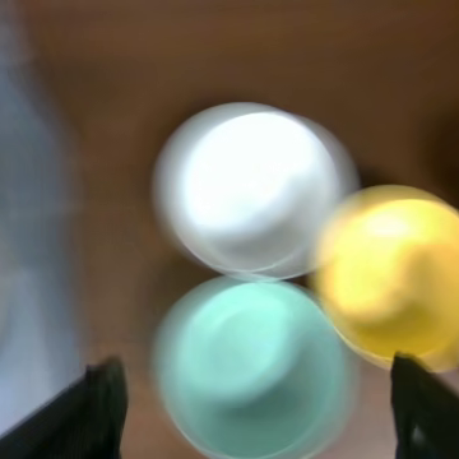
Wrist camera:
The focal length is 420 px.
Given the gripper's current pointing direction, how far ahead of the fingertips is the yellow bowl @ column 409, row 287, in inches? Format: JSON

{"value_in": 8.2}

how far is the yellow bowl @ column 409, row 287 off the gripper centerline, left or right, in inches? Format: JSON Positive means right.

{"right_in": 5.0}

